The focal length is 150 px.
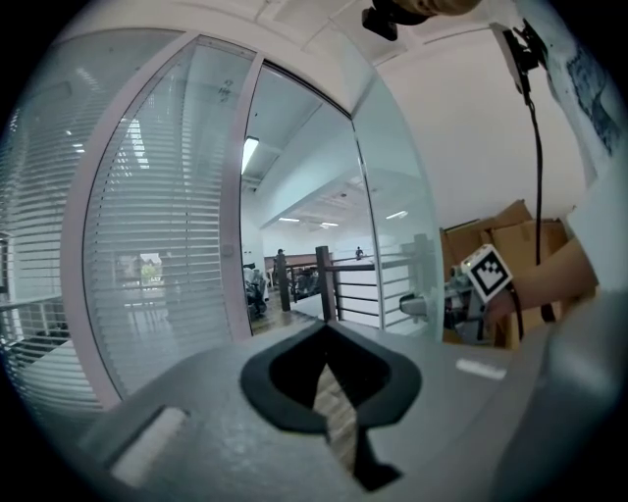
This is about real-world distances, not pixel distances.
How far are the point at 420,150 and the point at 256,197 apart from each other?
3610mm

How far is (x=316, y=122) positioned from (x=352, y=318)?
2.92m

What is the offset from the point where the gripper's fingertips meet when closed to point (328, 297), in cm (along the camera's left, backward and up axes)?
(-14.5, -173.9, -58.5)

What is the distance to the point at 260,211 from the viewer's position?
11.006 ft

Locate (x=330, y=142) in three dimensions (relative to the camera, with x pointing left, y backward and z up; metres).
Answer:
(-0.188, -1.757, 1.443)

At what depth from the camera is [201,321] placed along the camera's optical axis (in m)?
0.28

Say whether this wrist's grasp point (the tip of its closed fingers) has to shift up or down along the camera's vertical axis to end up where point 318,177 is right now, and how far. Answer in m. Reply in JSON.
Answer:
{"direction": "up", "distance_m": 1.038}

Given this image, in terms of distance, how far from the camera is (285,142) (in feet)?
8.02

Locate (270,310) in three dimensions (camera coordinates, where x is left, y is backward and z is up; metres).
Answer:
(0.899, -2.691, -1.216)

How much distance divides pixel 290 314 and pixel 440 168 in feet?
9.15

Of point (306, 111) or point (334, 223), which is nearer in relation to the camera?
point (306, 111)

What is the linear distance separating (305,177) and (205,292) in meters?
2.20

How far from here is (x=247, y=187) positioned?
11.164ft

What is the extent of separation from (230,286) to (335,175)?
5.838 feet

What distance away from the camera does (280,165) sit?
2.69 metres

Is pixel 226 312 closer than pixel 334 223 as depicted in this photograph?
Yes

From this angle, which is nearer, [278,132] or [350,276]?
[350,276]

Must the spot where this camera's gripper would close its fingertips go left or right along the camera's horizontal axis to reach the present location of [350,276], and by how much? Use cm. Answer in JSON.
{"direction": "right", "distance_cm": 40.8}

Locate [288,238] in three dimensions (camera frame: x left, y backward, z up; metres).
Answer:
(0.735, -3.910, 0.258)

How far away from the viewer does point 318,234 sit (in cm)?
444.3

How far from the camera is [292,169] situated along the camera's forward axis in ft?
7.80

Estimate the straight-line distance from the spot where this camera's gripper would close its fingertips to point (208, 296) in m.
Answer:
0.34

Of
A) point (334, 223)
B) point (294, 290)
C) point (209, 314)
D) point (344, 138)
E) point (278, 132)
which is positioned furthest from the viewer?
point (334, 223)

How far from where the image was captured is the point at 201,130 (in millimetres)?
304

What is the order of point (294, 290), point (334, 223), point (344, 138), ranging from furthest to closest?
point (334, 223) > point (294, 290) > point (344, 138)

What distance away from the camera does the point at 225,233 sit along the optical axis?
34.9 centimetres

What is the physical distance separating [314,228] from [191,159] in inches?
164.79
